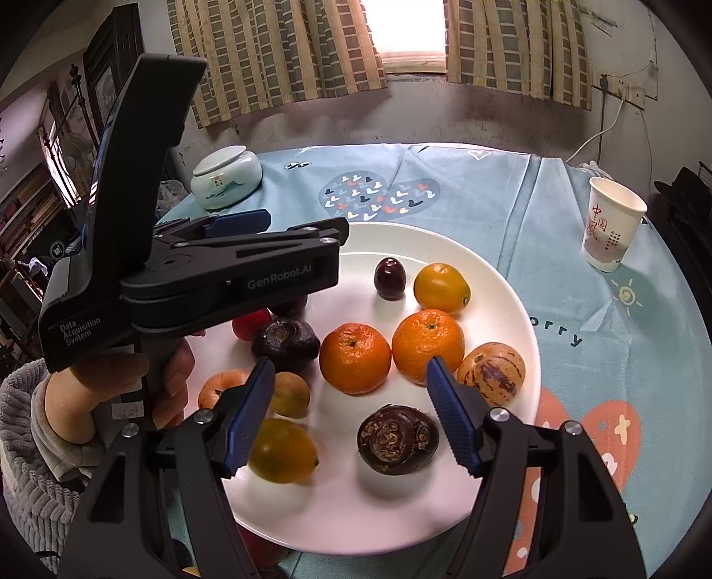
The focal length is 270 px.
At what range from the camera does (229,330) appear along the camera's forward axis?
0.710 feet

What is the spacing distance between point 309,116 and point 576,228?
1.00 meters

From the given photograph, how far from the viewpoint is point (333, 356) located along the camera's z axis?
0.16 meters

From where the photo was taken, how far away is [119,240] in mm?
61

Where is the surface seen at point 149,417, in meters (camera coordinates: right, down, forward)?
(-0.103, 0.064, 0.100)

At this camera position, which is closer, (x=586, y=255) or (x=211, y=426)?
(x=211, y=426)

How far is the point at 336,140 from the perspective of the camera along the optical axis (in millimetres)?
958

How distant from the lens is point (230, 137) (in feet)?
3.45

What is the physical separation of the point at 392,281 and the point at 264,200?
0.28 meters

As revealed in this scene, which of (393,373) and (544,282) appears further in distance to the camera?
(544,282)

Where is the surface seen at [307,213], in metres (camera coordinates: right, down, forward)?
(-0.059, -0.103, 0.350)

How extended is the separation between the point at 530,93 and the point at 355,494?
86.2cm

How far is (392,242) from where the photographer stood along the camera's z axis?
241mm

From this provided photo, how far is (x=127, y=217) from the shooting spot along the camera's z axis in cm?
6.1

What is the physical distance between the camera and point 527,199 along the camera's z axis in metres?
0.30

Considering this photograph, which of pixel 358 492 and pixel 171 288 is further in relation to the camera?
pixel 358 492

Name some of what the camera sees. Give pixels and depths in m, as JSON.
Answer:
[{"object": "small dark plum", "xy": [390, 279], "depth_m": 0.208}, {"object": "greenish-yellow citrus", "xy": [283, 450], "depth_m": 0.117}, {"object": "plate", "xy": [499, 285], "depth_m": 0.181}, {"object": "dark bulb", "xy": [397, 439], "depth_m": 0.125}, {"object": "yellow-orange citrus", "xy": [442, 287], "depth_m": 0.180}]

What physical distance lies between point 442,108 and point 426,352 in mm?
916
